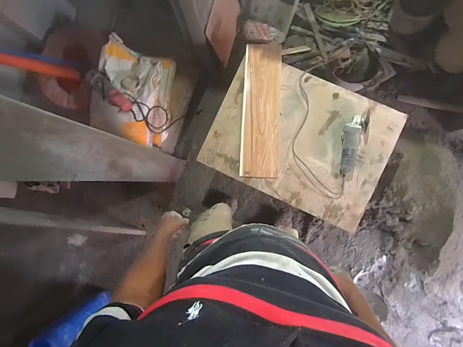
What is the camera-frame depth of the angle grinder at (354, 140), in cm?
100.5
